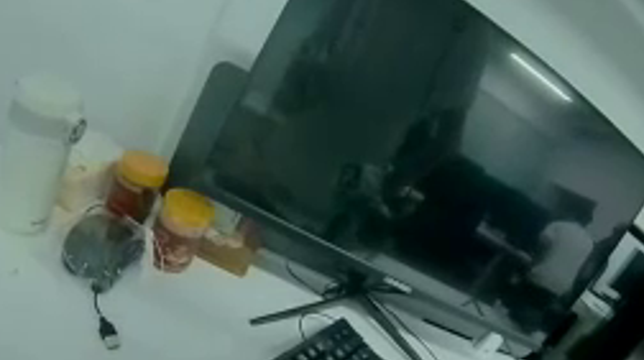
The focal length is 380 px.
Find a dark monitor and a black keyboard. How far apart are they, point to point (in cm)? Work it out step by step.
Dark monitor: at (392, 131), depth ≈ 46.3 cm
Black keyboard: at (336, 348), depth ≈ 46.2 cm
Gap across the image ≈ 27.9 cm
Depth gap = 46.3 - 46.2 = 0.1 cm
Total distance = sqrt(gap across the image^2 + depth gap^2) = sqrt(27.9^2 + 0.1^2) = 27.9 cm
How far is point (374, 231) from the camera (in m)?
0.504
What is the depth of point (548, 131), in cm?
47.9
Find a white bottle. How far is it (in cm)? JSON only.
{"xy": [47, 113], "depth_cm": 32.3}
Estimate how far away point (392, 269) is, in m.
0.526
